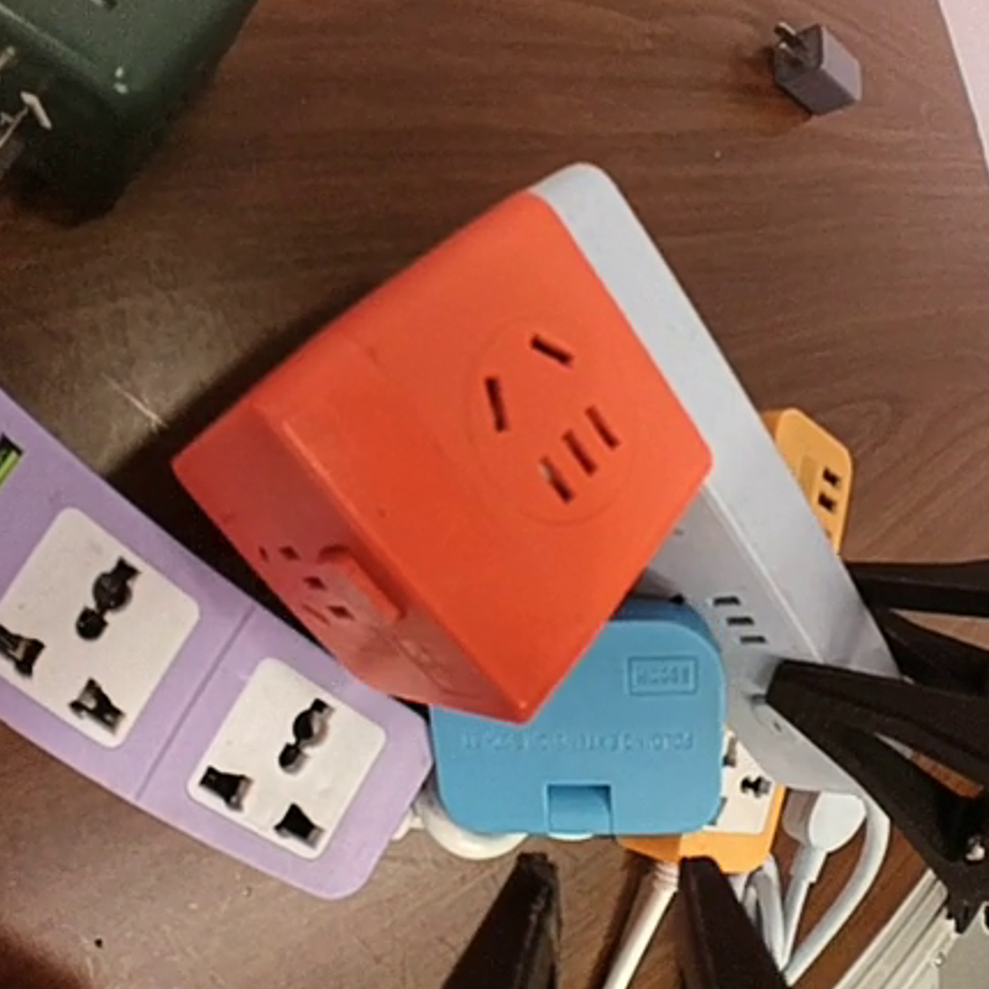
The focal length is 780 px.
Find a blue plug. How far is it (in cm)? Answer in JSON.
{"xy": [575, 741], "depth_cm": 16.2}
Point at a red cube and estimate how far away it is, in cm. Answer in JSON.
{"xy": [464, 453], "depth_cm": 10.2}
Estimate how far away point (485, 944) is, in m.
0.069
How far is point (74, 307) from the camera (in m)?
0.142
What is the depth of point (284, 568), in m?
0.114
